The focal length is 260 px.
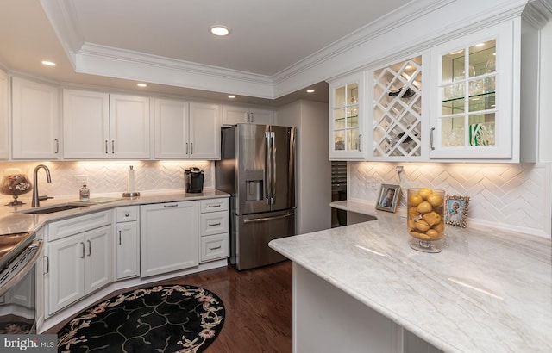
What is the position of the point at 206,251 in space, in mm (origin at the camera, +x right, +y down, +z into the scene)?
(-886, 963, 3357)

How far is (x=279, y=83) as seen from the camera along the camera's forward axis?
3508 millimetres

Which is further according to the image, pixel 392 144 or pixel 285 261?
pixel 285 261

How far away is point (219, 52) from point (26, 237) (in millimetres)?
2205

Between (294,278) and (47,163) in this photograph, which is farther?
(47,163)

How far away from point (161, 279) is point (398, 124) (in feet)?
9.87

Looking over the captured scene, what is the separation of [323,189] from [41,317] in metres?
3.32

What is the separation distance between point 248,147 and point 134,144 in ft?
4.54

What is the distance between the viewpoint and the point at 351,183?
2.94 meters

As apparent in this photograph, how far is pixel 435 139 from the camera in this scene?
1.83 metres

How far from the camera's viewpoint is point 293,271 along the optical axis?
1.65m

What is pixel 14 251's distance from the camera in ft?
4.51

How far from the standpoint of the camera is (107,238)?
2723 mm

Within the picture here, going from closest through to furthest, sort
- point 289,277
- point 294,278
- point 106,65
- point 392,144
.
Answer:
point 294,278
point 392,144
point 106,65
point 289,277

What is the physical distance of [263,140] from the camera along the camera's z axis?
3457mm

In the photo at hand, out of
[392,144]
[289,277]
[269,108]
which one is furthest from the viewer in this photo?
[269,108]

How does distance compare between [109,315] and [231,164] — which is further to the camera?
[231,164]

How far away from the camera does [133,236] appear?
2910mm

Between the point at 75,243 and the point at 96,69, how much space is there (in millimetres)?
1686

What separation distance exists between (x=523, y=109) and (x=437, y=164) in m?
0.65

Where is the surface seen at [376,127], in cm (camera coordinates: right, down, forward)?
(87, -42, 228)

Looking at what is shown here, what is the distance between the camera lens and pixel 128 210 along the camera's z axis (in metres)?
2.88

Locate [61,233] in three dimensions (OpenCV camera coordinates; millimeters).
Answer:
(-1820, 487, 2234)
